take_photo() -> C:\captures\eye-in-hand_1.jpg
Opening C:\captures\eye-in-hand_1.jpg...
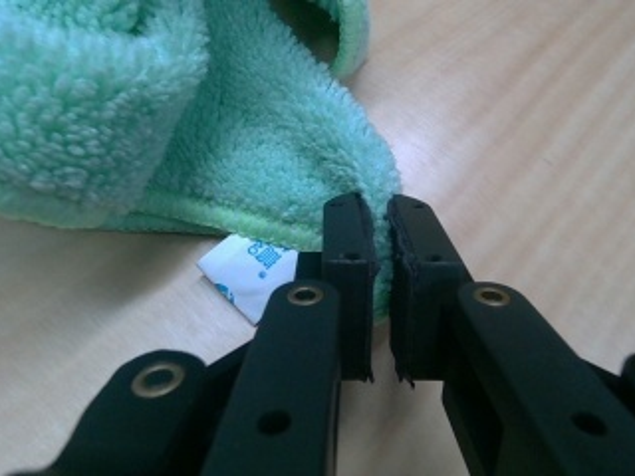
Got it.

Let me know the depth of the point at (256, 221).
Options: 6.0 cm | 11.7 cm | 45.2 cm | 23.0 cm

11.7 cm

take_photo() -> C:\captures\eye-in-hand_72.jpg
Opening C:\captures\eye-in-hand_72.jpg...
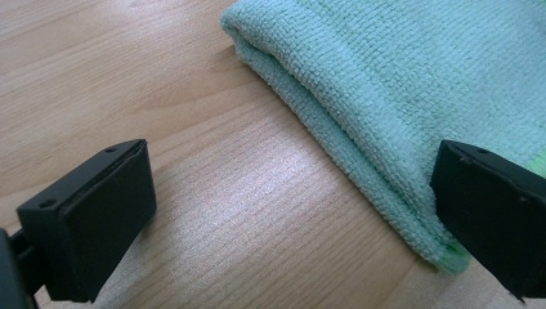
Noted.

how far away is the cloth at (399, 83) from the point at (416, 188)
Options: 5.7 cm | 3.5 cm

3.5 cm

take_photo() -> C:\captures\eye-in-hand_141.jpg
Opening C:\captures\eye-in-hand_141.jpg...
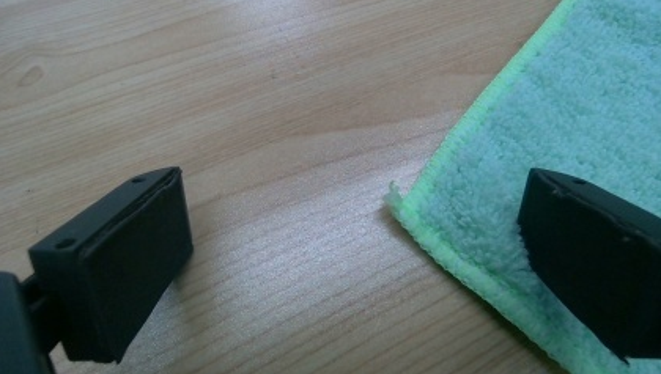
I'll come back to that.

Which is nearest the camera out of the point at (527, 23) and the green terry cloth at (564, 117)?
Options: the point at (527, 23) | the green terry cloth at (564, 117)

the green terry cloth at (564, 117)

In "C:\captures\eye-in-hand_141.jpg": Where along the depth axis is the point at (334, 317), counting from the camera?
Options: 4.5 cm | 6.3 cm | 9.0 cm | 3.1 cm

9.0 cm

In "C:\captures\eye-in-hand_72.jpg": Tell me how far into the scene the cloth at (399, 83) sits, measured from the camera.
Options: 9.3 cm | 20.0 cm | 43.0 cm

9.3 cm

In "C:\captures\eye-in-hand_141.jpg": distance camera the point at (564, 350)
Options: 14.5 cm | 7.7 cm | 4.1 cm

7.7 cm

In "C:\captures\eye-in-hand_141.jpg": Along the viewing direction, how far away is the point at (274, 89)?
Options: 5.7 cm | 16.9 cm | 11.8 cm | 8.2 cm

11.8 cm

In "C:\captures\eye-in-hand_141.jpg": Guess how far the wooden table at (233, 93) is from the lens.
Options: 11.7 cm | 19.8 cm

11.7 cm

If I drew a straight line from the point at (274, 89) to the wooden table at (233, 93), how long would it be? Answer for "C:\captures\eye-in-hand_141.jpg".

1.4 cm.

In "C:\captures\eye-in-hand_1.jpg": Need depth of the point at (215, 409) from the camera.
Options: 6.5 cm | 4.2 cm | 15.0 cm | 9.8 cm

6.5 cm

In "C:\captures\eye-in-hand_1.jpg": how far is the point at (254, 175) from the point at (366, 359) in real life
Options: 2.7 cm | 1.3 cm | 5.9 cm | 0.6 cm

5.9 cm

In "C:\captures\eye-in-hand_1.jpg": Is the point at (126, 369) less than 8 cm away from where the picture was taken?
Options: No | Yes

Yes

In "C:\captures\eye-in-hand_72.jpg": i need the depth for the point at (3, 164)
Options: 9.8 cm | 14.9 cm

9.8 cm

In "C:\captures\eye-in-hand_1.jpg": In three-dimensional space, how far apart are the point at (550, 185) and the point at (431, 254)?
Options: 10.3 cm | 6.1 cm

10.3 cm

